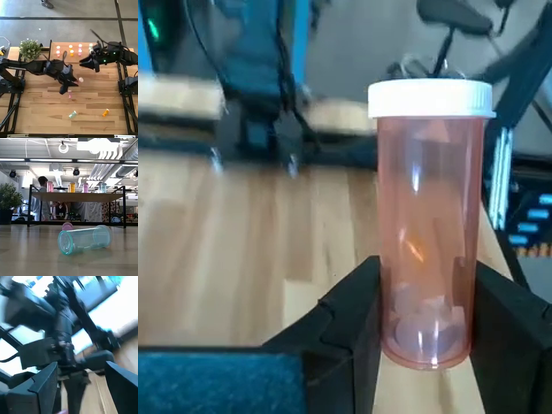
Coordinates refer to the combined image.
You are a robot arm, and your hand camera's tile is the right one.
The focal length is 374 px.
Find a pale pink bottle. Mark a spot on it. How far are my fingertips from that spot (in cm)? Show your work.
Where the fingertips would meet: pixel (428, 275), depth ≈ 11.0 cm
Pale pink bottle: pixel (427, 224), depth ≈ 8.4 cm
Forward = object depth - fingertip depth = 8.4 - 11.0 = -2.6 cm
Right of the fingertips ≈ -0.2 cm
Down from the fingertips ≈ -1.6 cm
Distance = √(forward² + right² + down²) = √((-2.6)² + (-0.2)² + (-1.6)²) = 3.1 cm
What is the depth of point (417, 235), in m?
0.09
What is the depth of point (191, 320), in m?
0.38
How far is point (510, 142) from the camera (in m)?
0.59
